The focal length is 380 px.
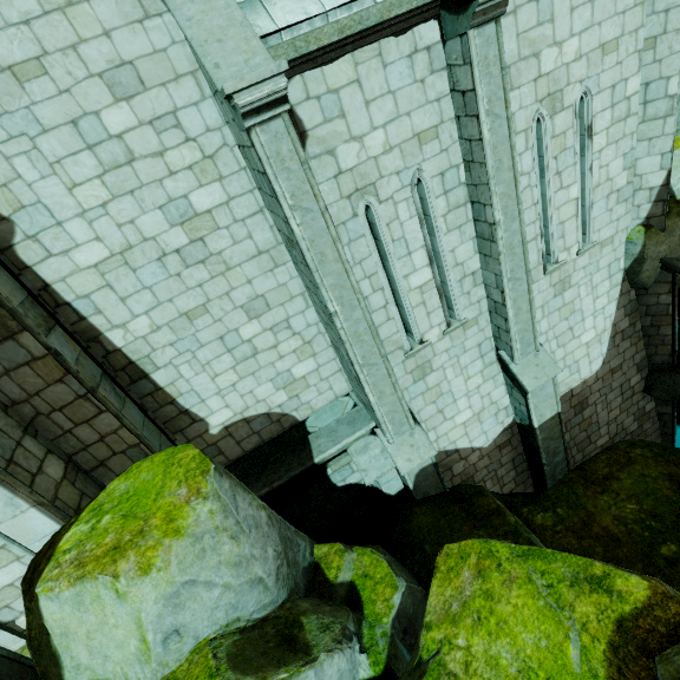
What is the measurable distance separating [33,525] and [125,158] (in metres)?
5.12

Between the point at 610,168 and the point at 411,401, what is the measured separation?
6082mm

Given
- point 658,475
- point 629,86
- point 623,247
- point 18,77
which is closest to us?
point 18,77

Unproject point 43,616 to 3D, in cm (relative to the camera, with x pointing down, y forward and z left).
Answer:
(252, 366, 271)

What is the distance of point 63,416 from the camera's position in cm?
580

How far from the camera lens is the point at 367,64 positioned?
16.0ft

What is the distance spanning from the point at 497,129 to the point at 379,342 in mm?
3639

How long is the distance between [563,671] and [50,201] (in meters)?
7.74

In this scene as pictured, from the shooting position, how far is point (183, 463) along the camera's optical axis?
175 inches

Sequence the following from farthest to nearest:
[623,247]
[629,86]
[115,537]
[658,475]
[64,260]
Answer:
[623,247], [658,475], [629,86], [64,260], [115,537]

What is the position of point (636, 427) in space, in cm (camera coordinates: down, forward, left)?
(255, 1089, -871)

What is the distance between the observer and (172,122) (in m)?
5.25

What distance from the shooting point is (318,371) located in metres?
7.96

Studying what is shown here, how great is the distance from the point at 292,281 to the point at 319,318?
34.6 inches

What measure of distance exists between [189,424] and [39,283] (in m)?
3.38

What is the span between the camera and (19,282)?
5407 millimetres

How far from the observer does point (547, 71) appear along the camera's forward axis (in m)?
5.79

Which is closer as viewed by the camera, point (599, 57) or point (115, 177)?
point (115, 177)

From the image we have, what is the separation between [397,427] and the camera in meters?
7.28

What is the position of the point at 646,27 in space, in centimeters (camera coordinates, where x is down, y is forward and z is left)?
(-532, 605, -522)

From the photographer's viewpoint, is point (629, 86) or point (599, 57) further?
point (629, 86)

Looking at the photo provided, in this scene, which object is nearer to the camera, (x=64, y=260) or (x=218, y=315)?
(x=64, y=260)

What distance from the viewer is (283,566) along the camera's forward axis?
474cm
